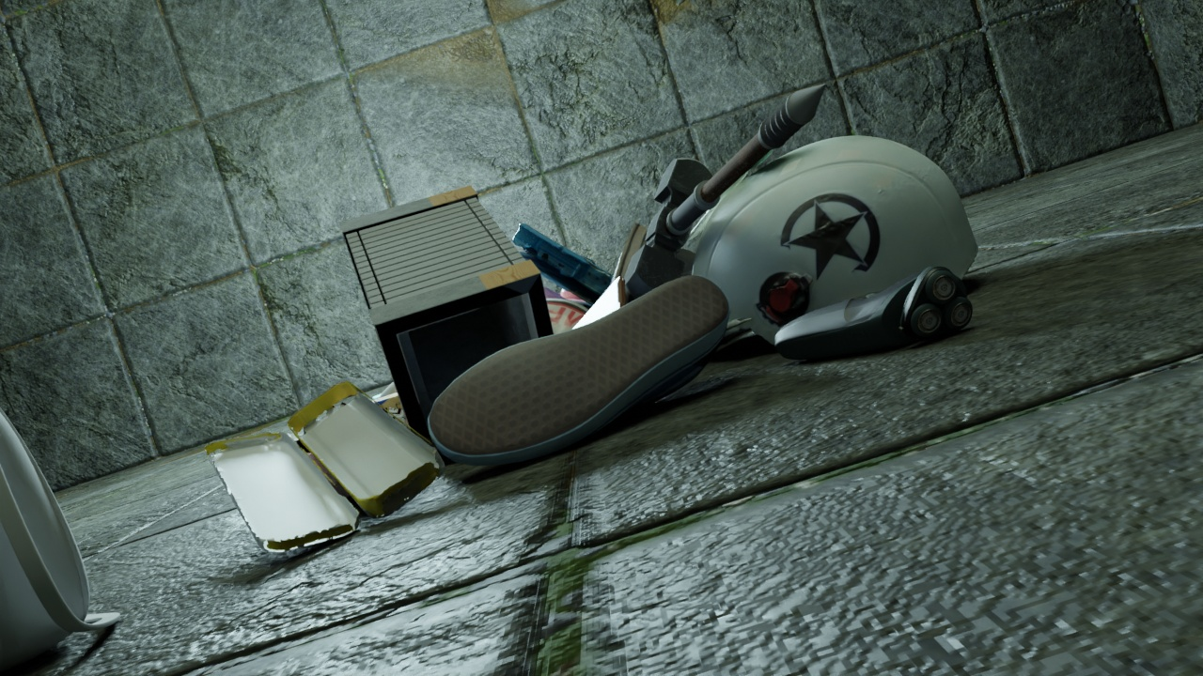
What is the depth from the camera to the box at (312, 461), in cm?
61.9
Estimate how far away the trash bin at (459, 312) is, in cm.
84.2
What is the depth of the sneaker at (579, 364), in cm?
64.7
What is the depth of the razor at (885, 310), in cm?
59.6
